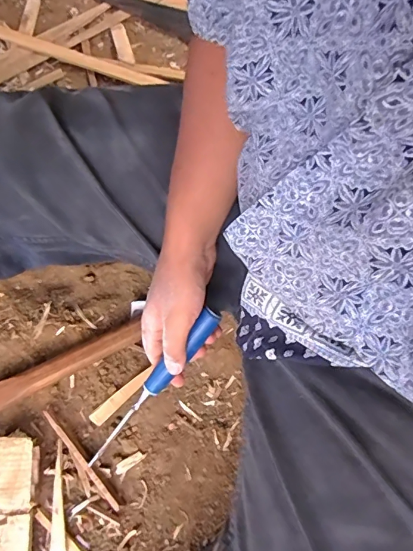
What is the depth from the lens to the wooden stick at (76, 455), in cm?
48.5
